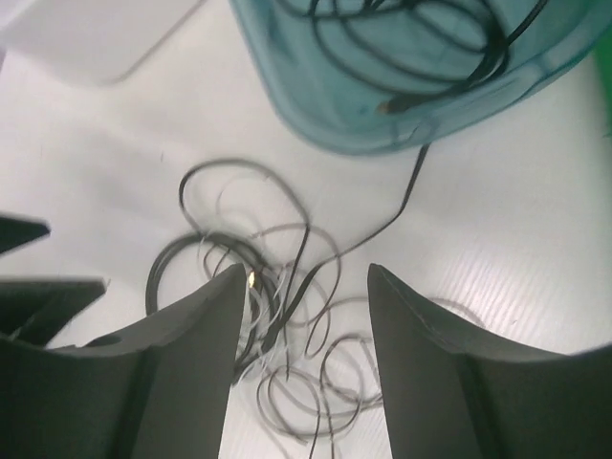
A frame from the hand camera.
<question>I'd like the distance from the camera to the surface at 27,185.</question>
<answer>47 cm</answer>
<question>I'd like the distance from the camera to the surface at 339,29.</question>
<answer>36 cm</answer>
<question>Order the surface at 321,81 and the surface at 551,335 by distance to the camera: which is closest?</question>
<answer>The surface at 551,335</answer>
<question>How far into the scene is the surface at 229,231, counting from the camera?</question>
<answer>39 cm</answer>
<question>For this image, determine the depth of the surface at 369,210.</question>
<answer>35 cm</answer>
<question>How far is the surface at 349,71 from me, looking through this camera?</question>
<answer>35 cm</answer>
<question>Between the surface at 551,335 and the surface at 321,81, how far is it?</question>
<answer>30 cm</answer>
